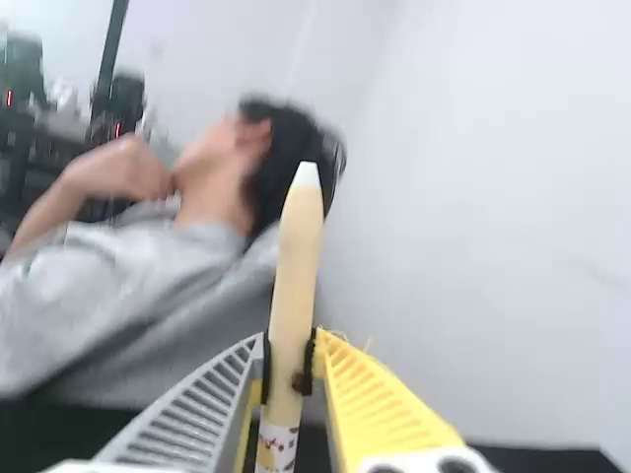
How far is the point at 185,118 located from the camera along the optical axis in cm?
185.3

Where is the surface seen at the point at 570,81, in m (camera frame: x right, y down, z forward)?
(0.482, -0.272, 0.814)

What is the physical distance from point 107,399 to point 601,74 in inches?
34.63

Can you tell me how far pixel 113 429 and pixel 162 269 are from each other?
0.499ft

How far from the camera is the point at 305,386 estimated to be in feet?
0.403

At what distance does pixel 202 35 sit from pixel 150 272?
5.192ft

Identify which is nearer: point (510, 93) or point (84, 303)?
point (84, 303)

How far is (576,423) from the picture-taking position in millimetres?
673

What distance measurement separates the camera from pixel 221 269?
496mm

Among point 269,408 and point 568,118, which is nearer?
point 269,408

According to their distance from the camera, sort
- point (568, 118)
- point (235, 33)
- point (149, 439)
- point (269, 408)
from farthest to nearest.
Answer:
point (235, 33) > point (568, 118) > point (269, 408) > point (149, 439)

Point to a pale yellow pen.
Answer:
[297, 297]

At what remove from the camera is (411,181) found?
116.7 cm

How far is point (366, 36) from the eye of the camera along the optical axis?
1662 millimetres

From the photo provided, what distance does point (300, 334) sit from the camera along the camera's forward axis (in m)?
0.125

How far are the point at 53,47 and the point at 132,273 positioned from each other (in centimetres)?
195.7

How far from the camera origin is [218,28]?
1775mm

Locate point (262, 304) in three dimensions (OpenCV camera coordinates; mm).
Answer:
(-46, 80, 493)
